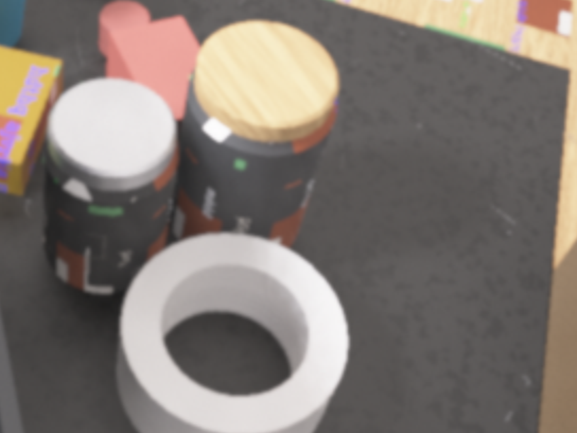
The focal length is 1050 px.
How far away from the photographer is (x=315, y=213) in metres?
0.640

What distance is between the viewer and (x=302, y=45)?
53.8cm

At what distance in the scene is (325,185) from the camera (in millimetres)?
654

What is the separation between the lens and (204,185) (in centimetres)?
54.9

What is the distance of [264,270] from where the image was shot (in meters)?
0.551

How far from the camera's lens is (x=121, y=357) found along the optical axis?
52.2cm

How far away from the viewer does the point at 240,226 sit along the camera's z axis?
0.565 meters

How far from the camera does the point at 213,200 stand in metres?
0.554

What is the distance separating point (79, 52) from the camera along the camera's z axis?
2.239ft
